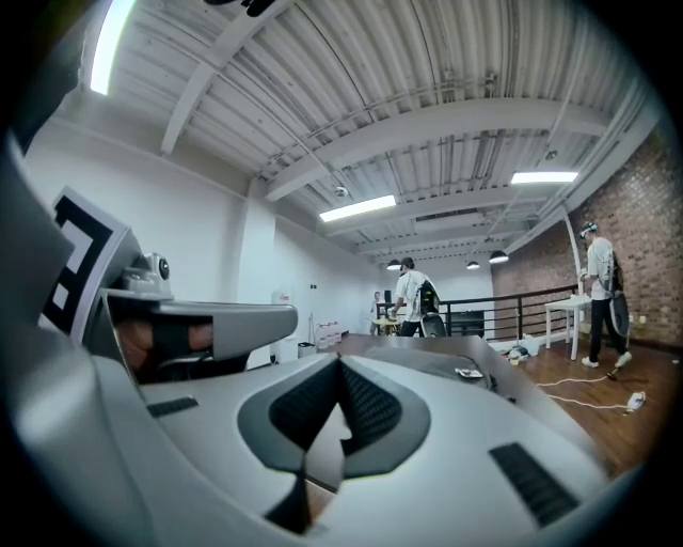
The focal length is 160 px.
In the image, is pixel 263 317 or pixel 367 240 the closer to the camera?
pixel 263 317

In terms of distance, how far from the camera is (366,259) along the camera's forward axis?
19.998ft

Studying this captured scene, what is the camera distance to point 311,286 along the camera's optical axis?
3528 mm

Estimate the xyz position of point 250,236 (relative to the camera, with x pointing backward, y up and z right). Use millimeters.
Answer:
(-2119, 482, -1328)

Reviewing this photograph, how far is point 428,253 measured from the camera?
533.9 cm

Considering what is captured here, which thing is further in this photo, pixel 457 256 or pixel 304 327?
pixel 457 256

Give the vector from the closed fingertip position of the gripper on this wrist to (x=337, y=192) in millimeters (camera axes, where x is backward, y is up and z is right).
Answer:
(-1931, 1092, -46)

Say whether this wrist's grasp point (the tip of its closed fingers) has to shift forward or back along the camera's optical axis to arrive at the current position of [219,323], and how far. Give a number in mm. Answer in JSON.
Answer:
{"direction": "back", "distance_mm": 25}

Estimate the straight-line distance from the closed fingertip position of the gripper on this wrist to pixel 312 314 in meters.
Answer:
3.544

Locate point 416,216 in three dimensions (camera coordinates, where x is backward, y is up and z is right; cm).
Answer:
(-309.1, 112.2, 157.4)

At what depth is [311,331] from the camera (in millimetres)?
3352

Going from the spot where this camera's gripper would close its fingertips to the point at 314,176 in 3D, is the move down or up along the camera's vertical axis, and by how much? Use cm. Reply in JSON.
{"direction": "up", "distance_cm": 129.7}

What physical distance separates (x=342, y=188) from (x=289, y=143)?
944 millimetres

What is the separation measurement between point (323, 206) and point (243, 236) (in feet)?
6.111

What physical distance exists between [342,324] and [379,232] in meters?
2.924

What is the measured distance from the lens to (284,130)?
1534 mm

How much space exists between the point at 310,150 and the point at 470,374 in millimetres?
2148

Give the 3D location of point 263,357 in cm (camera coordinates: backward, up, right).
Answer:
(-210.4, -132.4, -118.8)

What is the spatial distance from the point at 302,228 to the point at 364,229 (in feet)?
6.164

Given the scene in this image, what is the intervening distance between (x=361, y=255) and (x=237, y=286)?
4.516 meters

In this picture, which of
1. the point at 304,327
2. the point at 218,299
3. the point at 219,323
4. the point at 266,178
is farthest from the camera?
the point at 304,327

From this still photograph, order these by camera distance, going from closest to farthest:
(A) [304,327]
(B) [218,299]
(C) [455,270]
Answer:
1. (B) [218,299]
2. (A) [304,327]
3. (C) [455,270]

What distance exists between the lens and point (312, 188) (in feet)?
8.862

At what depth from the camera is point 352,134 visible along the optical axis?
1.599 m

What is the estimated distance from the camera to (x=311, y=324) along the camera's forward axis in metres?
3.390

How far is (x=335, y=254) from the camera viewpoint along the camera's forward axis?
4471 mm

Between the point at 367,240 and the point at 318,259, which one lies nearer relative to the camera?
the point at 318,259
